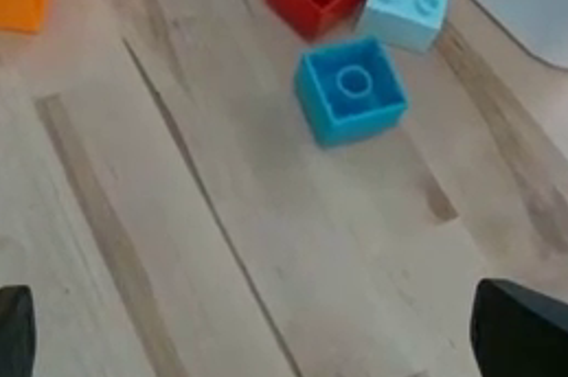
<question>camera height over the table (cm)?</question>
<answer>25.1</answer>
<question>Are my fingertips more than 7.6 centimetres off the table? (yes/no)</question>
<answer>yes</answer>
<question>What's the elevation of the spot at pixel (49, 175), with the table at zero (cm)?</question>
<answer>0.0</answer>
